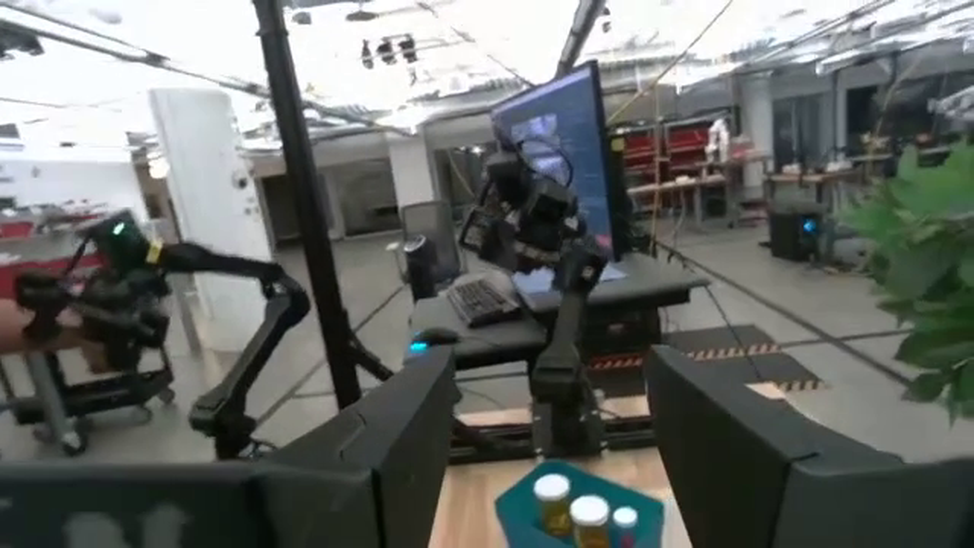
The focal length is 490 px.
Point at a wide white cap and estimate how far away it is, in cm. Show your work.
Position in the image: (589, 507)
Opposite edges: (569, 510), (609, 510)
Size in pixels = 609 - 569 = 40 px
Real size ≈ 4.8 cm
Distance from the camera = focal length * real size / size in pixels = 490 * 4.8 / 40 = 58.8 cm
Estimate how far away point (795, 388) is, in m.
2.767
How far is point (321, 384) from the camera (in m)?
3.682
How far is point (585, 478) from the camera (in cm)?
66.8
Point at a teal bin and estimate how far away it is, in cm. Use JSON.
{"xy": [515, 504], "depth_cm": 66.6}
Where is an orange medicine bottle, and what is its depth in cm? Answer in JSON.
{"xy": [553, 486], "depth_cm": 65.9}
